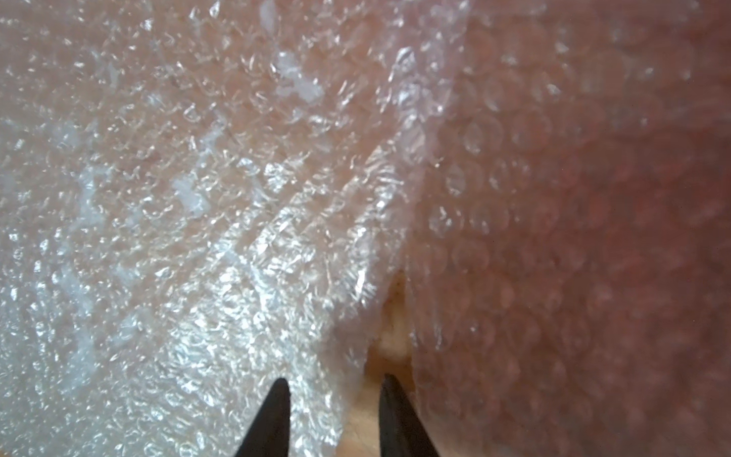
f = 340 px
Prompt: Using depth, how far is the spot at (x=526, y=22) from the spot at (x=581, y=106)? Round it.
Response: approx. 2 cm

Prompt: Judging from the image, how far is the spot at (x=92, y=348) from the spot at (x=596, y=437)? Round it.
Response: approx. 18 cm

Prompt: what depth is the spot at (x=526, y=22) at
Round it.
Response: approx. 8 cm

Prompt: The spot at (x=416, y=136): less than 20 cm from camera? Yes or no?
Response: yes

